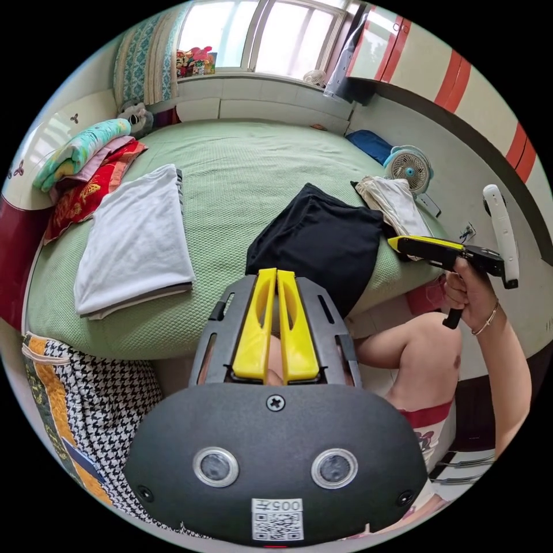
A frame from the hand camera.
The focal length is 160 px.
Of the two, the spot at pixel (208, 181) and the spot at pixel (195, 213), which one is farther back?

The spot at pixel (208, 181)

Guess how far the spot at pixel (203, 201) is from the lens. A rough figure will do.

Roughly 35 centimeters

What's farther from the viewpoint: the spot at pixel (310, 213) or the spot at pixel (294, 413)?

The spot at pixel (310, 213)

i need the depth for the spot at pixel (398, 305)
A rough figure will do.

Roughly 90 centimeters

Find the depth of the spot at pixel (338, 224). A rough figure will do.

Roughly 40 centimeters

